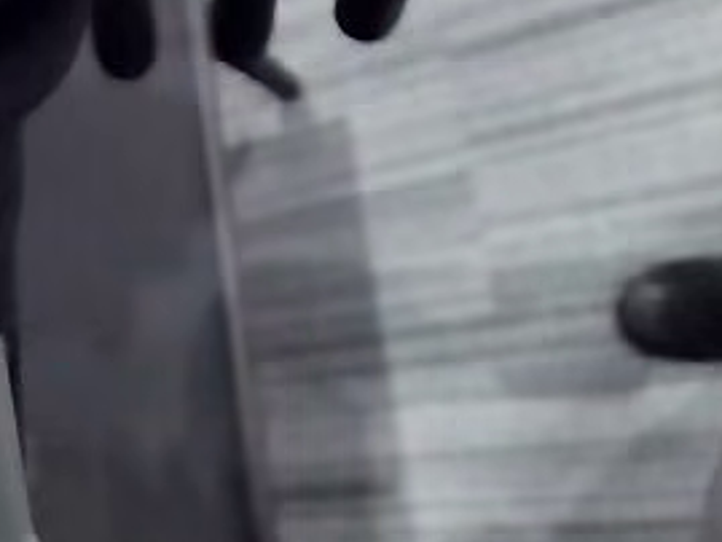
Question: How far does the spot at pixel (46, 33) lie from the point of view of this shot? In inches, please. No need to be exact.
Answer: I'd say 2 in.

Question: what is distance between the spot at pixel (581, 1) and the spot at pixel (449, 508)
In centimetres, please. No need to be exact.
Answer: About 37 cm.

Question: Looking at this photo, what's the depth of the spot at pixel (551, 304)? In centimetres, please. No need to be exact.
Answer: Looks like 59 cm.

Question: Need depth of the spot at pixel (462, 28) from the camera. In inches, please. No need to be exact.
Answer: The spot at pixel (462, 28) sits about 24 in away.

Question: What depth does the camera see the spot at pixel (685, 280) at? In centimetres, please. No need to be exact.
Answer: Approximately 56 cm.

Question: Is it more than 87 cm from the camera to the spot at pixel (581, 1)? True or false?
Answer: False

